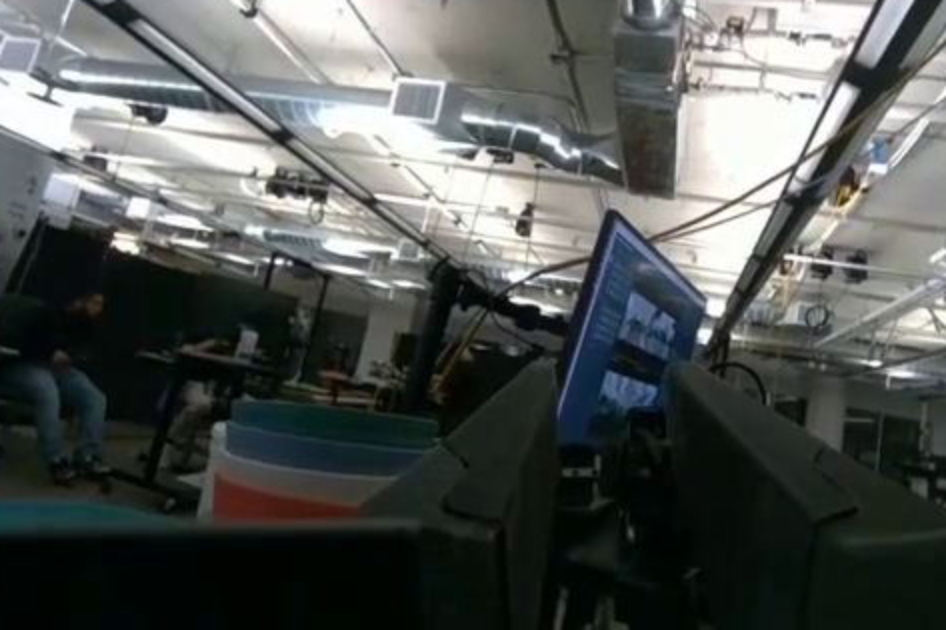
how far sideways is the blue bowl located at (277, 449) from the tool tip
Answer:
Left 7.2 inches.
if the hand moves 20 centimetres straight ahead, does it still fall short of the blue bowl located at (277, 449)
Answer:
Yes.
